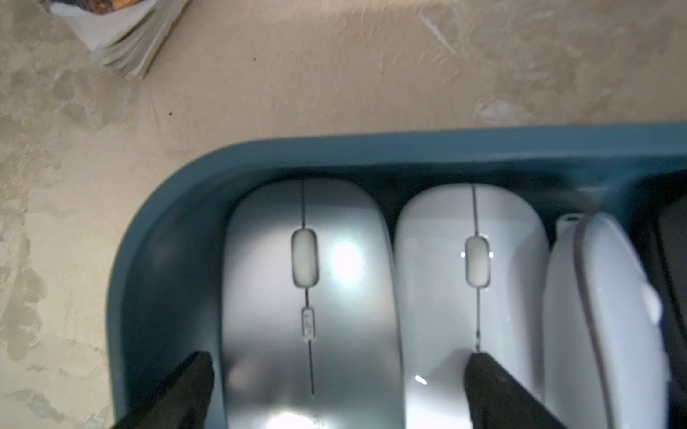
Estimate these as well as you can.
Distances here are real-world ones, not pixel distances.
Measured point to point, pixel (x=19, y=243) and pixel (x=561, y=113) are 255 mm apart.
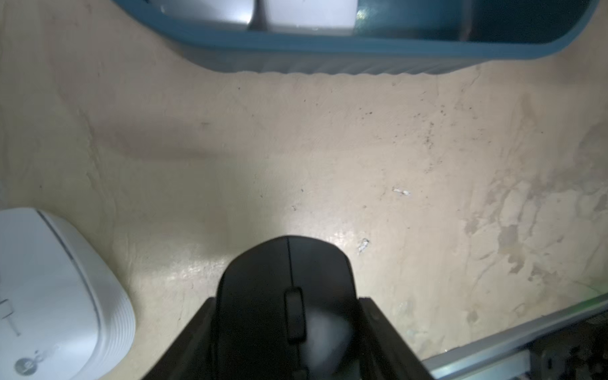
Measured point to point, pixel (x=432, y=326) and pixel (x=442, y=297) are 25 mm apart.
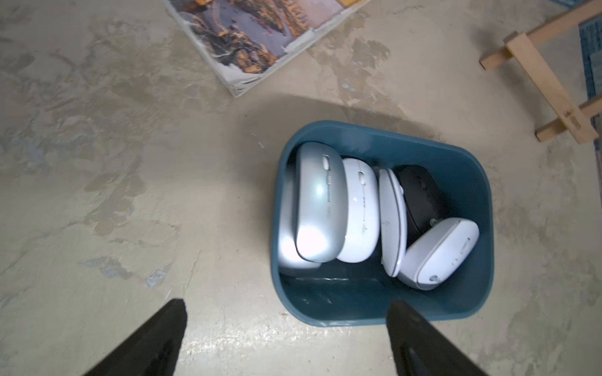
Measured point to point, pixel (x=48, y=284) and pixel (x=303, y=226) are 214 mm apart.
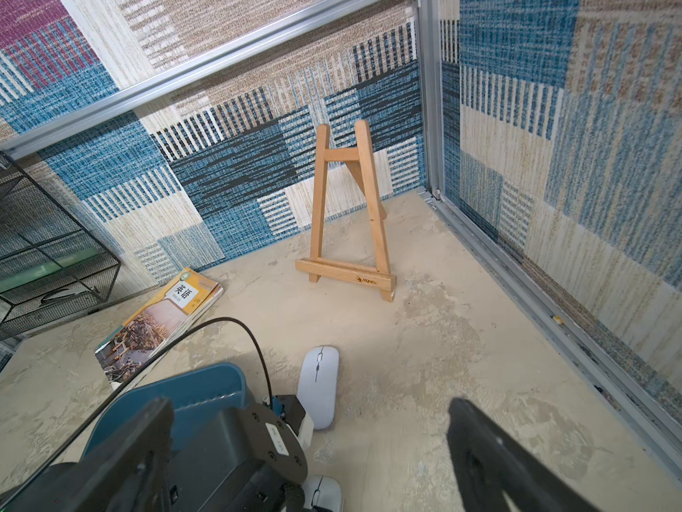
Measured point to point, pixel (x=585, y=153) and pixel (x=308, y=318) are 435 mm apart.
